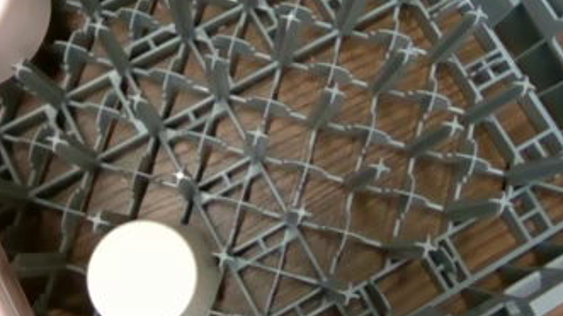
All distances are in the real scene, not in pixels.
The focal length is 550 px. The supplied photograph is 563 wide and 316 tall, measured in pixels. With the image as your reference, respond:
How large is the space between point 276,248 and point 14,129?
8.28 inches

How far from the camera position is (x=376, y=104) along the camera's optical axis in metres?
0.42

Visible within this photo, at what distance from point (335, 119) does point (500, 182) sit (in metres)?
0.13

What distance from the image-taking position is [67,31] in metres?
0.41

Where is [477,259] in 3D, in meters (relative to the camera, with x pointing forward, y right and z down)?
(0.407, 0.141, 0.073)

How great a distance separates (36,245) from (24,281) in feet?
0.09

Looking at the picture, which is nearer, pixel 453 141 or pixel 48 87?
pixel 48 87

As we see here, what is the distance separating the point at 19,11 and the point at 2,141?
10.7 centimetres

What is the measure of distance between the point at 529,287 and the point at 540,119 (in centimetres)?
14.0

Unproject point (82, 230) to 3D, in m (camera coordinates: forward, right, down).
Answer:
(0.392, -0.144, 0.052)

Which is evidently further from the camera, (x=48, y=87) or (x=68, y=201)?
(x=68, y=201)

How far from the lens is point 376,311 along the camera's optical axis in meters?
0.39

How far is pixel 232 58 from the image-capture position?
41.0 centimetres

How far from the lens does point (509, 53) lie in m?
0.42

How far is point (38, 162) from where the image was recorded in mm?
395

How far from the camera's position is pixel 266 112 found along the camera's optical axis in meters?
0.41

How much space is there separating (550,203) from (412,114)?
0.390ft

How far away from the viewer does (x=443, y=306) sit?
1.289 ft

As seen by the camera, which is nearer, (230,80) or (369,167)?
(369,167)

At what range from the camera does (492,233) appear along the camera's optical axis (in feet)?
1.35

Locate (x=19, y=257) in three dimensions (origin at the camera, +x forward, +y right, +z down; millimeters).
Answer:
(367, -179, 68)
